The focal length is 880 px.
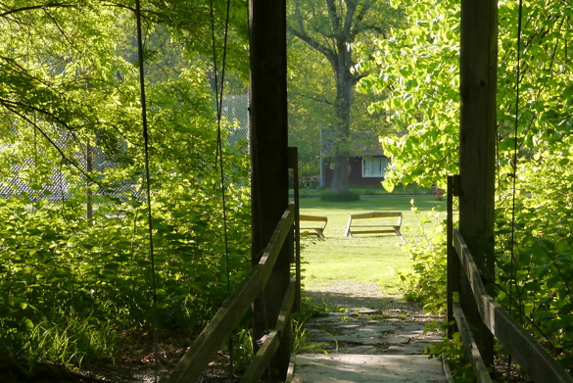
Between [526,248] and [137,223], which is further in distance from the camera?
[137,223]

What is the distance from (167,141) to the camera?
834 centimetres

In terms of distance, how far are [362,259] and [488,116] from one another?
11.5 meters

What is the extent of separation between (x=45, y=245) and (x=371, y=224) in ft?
61.3

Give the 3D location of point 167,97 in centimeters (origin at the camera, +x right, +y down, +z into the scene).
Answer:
(-117, -92, 882)

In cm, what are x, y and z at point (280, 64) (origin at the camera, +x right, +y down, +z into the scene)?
(-3, -74, 520)

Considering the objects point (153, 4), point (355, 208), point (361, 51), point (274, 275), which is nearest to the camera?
point (274, 275)

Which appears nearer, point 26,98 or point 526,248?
point 526,248

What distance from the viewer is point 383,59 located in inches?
480

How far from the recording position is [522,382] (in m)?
5.64

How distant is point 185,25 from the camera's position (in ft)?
26.3

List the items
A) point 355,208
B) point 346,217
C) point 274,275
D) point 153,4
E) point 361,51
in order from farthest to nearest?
1. point 355,208
2. point 346,217
3. point 361,51
4. point 153,4
5. point 274,275

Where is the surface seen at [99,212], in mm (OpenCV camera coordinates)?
(-1641, 185, 7849)

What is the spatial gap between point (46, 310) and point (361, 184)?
149 feet

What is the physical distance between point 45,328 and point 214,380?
1.19 m

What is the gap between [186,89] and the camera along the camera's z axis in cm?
902

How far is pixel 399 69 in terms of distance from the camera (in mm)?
11282

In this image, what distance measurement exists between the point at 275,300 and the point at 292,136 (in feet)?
135

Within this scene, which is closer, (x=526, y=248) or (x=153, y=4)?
(x=526, y=248)

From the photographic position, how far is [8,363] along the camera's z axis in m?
4.46

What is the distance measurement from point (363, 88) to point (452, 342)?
253 inches

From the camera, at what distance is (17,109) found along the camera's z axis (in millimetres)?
7731

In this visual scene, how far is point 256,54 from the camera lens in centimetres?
517
